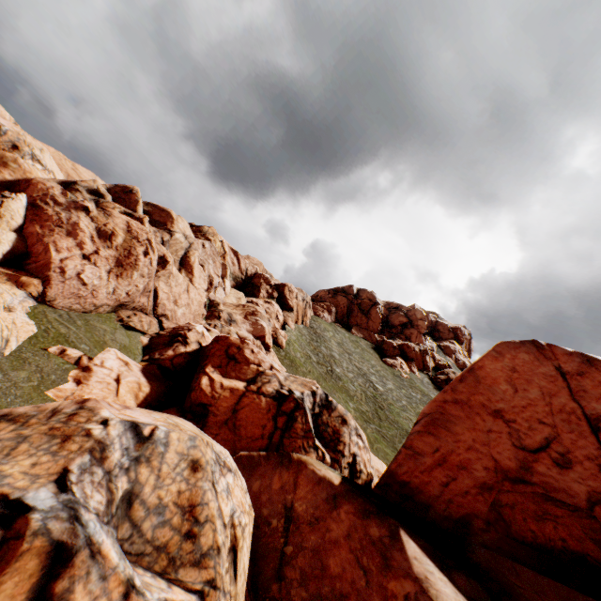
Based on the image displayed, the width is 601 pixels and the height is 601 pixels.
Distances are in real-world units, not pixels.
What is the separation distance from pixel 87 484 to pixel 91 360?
9395 millimetres

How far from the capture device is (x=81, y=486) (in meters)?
5.32

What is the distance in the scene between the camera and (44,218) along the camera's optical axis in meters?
15.7

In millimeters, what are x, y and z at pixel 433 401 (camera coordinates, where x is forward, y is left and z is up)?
(17188, -7600, -5774)

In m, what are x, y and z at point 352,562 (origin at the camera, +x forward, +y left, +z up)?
(9.13, -1.58, -7.95)

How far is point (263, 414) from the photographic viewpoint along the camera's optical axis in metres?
14.6

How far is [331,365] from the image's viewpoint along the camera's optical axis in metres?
42.4

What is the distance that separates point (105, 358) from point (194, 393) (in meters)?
4.30

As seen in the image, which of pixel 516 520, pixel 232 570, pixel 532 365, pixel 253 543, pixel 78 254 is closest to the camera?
pixel 232 570

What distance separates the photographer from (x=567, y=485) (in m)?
13.3

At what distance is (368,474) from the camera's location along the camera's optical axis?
54.4 ft

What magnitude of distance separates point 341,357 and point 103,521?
1711 inches

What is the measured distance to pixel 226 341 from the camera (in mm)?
17047

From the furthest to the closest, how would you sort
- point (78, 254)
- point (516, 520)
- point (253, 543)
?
1. point (78, 254)
2. point (516, 520)
3. point (253, 543)

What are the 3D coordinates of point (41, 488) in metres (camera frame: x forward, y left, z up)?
(4.91, 4.23, -3.08)

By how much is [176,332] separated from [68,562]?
14531 millimetres

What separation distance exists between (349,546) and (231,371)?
9298 mm

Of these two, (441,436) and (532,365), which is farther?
(532,365)

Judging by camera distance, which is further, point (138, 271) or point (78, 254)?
point (138, 271)

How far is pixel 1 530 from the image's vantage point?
13.9 ft

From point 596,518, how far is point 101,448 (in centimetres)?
1862

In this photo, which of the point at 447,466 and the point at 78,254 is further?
the point at 78,254

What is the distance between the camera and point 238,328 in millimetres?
30000
